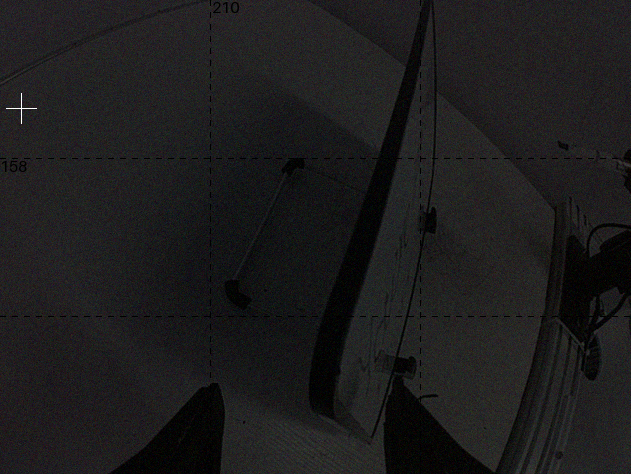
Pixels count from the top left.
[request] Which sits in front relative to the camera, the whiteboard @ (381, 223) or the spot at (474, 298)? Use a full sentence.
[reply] Between the whiteboard @ (381, 223) and the spot at (474, 298), the lens is nearest to the whiteboard @ (381, 223).
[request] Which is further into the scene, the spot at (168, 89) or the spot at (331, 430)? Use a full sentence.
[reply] As for the spot at (168, 89) and the spot at (331, 430), the farther away is the spot at (168, 89).
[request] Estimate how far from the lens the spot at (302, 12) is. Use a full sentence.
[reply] Measured from the camera, the spot at (302, 12) is 527 millimetres away.
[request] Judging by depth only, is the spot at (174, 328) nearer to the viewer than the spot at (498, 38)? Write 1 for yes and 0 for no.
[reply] 1
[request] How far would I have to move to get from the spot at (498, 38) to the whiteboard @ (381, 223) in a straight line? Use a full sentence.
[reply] A string stretched from the spot at (498, 38) to the whiteboard @ (381, 223) would measure 572 millimetres.
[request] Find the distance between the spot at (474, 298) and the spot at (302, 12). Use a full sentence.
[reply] The Euclidean distance from the spot at (474, 298) to the spot at (302, 12) measures 547 millimetres.
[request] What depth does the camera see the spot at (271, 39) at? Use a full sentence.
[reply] The distance between the lens and the spot at (271, 39) is 447 millimetres.
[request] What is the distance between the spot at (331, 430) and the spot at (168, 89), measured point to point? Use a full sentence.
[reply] Between the spot at (331, 430) and the spot at (168, 89), the distance is 375 millimetres.
